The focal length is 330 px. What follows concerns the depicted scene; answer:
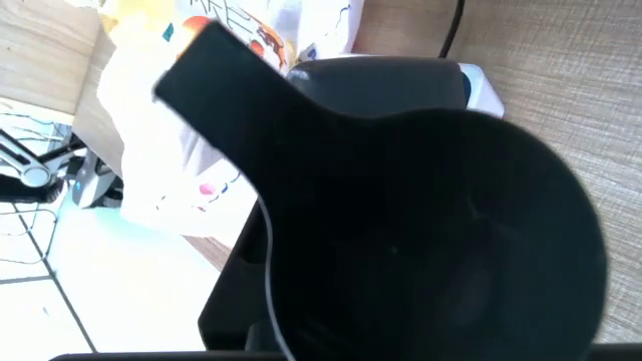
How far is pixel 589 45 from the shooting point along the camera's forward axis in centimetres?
19.0

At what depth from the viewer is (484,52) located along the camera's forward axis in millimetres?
222

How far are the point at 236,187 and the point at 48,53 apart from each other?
555mm

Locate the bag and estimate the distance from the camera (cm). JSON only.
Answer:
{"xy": [161, 150], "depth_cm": 34.4}

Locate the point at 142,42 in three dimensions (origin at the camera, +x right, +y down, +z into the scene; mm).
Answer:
(-121, -93, 222)

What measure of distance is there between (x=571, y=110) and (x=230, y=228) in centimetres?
26.4

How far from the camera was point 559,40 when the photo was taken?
0.652 feet

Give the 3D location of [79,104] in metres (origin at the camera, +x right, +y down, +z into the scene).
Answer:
(-0.462, -0.142, 0.623)

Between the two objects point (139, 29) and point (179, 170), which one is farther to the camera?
point (179, 170)

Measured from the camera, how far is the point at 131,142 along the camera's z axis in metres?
0.325

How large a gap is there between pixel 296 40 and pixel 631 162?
0.826 ft

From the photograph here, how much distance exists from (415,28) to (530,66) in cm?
8.6

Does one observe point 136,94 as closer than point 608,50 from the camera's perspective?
No

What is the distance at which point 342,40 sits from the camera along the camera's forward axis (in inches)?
8.30

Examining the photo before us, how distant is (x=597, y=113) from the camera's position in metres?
0.182

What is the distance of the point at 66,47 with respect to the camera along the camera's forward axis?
1.907ft

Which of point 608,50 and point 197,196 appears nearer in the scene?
point 608,50

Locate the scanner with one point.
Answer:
(472, 85)

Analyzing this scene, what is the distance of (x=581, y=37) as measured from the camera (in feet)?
0.633
